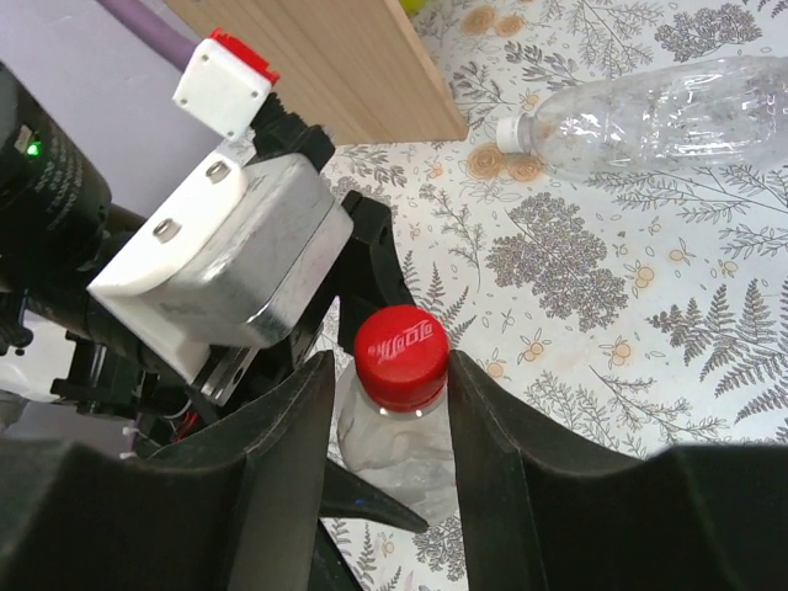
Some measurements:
To make the bottle cap @ (x=512, y=138) as far from the camera as the red cap @ (x=400, y=347), which way would the bottle cap @ (x=512, y=138) need to move, away from the camera or toward the camera?
toward the camera
Suppose you skip the red cap @ (x=400, y=347) except when it is farther from the camera than the bottle cap @ (x=512, y=138). Do you skip the red cap @ (x=400, y=347)?
yes
